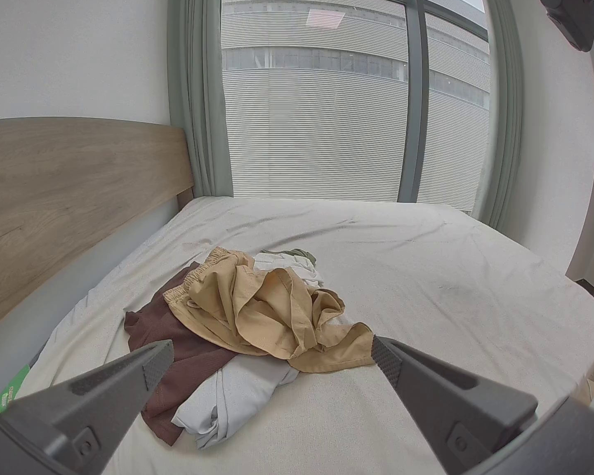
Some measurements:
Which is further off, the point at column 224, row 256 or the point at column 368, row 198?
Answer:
point at column 368, row 198
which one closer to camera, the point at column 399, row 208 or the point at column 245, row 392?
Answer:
point at column 245, row 392
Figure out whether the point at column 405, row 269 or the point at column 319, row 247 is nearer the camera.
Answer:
point at column 405, row 269
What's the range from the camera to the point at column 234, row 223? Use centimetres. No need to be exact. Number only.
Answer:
93
